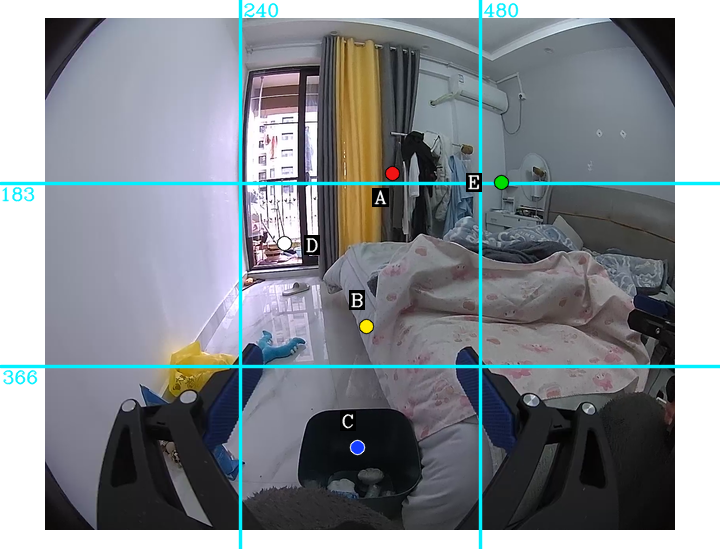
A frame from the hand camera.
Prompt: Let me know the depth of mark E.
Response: approx. 243.6 cm

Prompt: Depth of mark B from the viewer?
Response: approx. 85.5 cm

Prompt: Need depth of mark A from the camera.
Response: approx. 205.3 cm

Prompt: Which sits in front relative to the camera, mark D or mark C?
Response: mark C

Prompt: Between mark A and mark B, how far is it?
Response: approx. 167.0 cm

